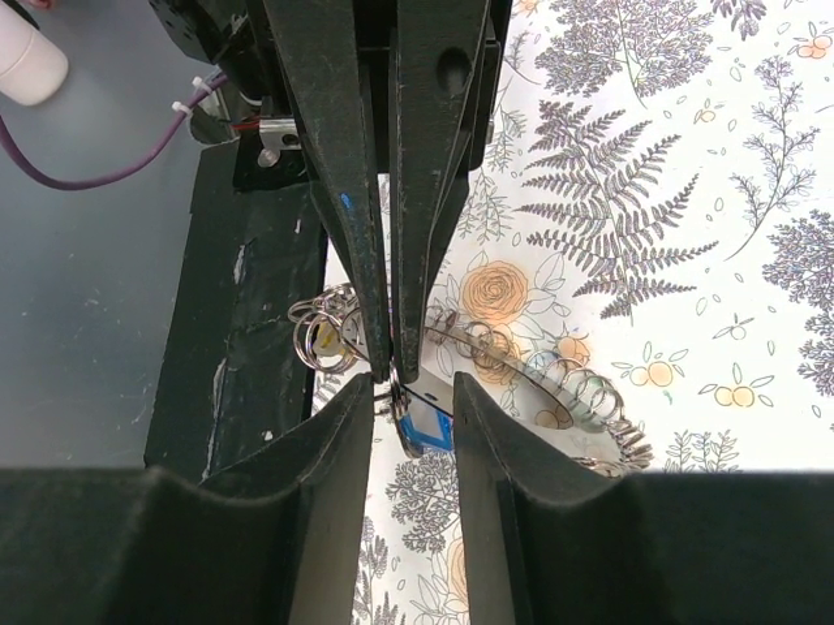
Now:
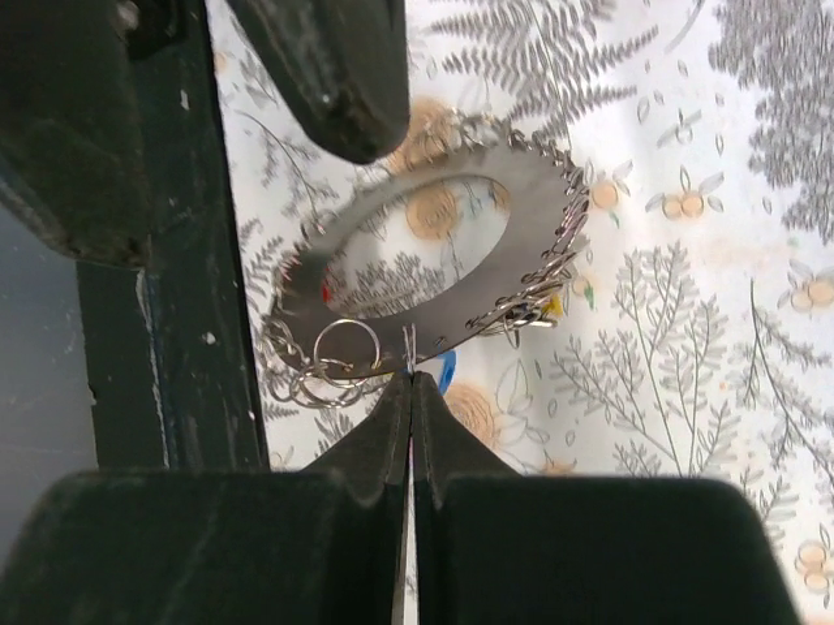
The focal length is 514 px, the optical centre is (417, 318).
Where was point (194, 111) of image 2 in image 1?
[304, 236]
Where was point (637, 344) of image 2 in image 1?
hidden
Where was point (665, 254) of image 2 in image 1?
[715, 439]
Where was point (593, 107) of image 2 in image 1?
[656, 295]
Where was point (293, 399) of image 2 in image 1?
hidden
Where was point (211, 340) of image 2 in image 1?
[269, 437]
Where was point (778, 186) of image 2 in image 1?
[827, 394]
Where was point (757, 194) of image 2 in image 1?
[806, 398]
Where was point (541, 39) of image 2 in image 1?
[615, 232]
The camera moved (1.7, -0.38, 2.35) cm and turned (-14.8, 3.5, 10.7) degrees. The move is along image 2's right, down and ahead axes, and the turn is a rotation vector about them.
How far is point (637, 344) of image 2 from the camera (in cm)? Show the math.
Match in image 1: hidden, so can't triangulate
Estimated depth ~ 22.6 cm
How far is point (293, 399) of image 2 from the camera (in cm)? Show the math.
Match in image 1: hidden, so can't triangulate
Estimated depth ~ 27.3 cm
